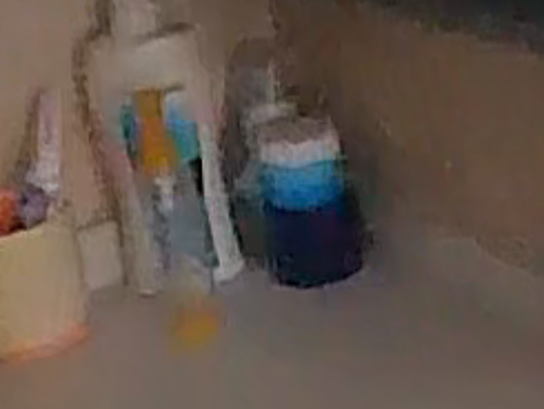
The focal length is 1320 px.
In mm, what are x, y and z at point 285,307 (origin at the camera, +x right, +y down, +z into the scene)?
(10, 78, 1004)

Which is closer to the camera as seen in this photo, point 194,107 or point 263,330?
point 194,107

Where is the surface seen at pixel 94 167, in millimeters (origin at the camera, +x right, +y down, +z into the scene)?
(-120, -25, 932)

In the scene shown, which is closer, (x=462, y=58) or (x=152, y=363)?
(x=462, y=58)

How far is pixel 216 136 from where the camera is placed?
0.918 m

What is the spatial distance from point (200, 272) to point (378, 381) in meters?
0.161

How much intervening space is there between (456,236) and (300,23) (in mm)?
206

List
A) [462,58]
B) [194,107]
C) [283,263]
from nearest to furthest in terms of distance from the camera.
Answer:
[462,58]
[194,107]
[283,263]

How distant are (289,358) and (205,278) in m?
0.091

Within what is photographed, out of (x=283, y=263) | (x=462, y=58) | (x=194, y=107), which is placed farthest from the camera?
(x=283, y=263)

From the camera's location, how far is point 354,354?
101.6cm

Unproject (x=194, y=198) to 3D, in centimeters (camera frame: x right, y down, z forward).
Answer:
(-5.4, -0.4, 95.1)

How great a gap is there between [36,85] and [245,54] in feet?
0.438

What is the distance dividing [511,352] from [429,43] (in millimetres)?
288

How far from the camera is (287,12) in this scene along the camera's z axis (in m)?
0.818

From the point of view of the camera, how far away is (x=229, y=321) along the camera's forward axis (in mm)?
1009

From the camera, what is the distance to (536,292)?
3.072 ft

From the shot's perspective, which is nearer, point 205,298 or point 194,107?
point 194,107

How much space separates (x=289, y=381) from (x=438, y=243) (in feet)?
0.558

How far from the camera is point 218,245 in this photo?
3.195ft

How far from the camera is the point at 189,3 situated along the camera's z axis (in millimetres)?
867

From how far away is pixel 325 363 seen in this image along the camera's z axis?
101.9cm

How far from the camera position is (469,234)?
36.39 inches
